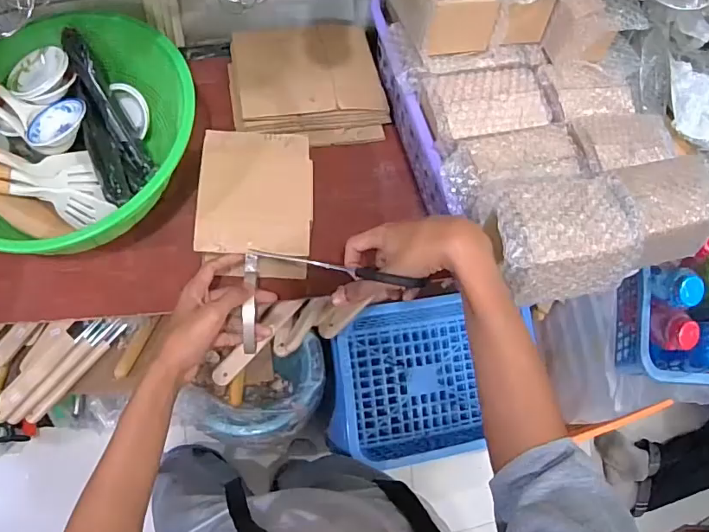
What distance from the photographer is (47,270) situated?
1.919 ft

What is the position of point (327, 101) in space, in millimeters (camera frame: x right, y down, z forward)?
(-32, -220, 695)

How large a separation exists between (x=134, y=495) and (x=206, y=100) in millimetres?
549

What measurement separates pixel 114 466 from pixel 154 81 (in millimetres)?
464

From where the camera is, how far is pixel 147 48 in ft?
1.912

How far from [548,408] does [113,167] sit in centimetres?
54.3

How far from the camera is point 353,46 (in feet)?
2.454

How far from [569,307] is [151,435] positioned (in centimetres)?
94.7

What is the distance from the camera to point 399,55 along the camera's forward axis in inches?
23.52

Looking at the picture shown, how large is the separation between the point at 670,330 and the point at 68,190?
0.915m

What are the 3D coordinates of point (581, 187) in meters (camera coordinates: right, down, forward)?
(0.231, -0.071, 0.496)

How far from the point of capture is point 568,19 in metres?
0.534

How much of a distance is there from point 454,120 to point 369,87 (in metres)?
0.217

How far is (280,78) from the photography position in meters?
0.692

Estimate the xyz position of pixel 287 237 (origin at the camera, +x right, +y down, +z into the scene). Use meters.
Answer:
(-0.073, -0.031, 0.577)

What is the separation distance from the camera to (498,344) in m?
0.435

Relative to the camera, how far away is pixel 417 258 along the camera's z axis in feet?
1.470

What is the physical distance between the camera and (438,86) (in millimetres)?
559
